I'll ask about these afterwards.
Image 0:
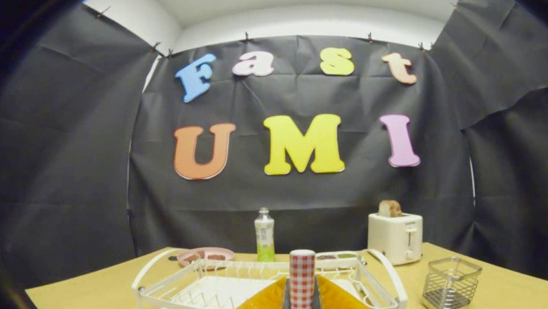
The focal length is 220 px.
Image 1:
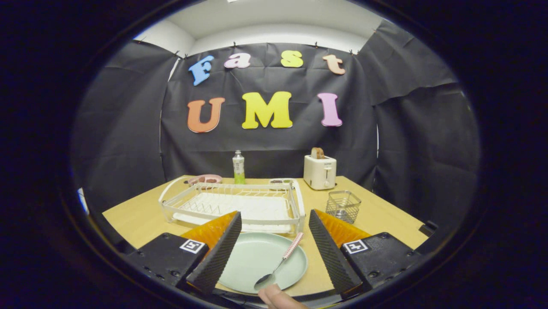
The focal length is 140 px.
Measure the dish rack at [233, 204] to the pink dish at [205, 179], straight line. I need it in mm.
402 millimeters.
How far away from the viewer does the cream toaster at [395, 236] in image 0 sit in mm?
482 millimeters.
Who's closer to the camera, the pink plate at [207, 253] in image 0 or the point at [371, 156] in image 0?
The pink plate at [207, 253] in image 0.
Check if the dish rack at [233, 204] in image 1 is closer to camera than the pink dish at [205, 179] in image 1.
Yes.
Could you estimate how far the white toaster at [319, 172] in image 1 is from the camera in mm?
613 millimeters.
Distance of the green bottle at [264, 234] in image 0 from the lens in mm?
585 millimeters.
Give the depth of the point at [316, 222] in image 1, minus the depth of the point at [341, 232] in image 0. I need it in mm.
-653 millimeters.
